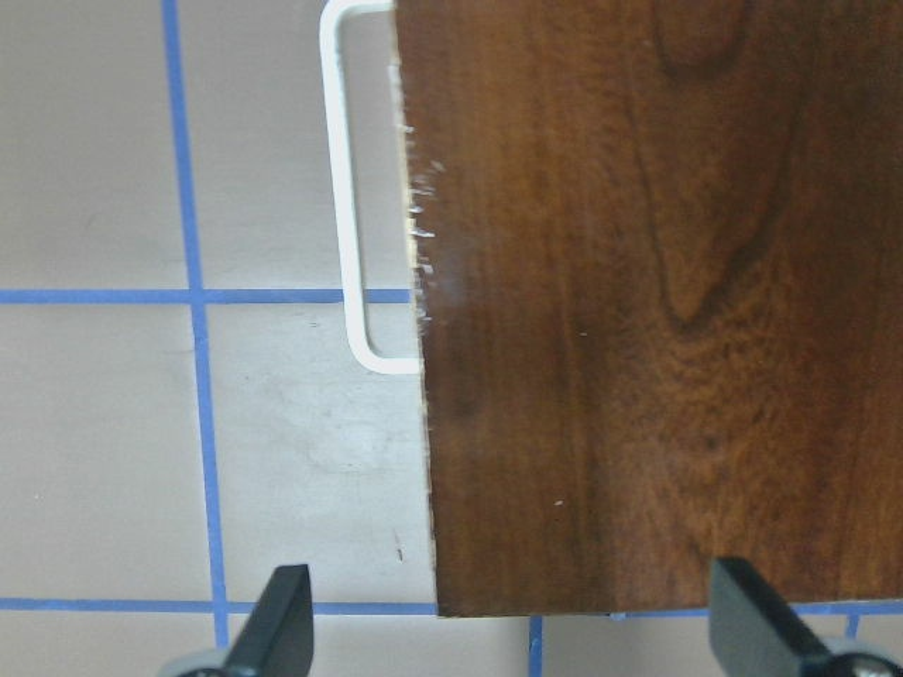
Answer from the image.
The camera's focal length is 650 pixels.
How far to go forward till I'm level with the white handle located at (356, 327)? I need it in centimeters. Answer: about 15 centimeters
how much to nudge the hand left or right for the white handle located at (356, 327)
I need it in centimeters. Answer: left 6 centimeters
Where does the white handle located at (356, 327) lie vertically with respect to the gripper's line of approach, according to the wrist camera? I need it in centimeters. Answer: up 5 centimeters
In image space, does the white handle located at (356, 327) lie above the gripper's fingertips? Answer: yes
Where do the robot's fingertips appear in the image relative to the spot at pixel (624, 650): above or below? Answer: above
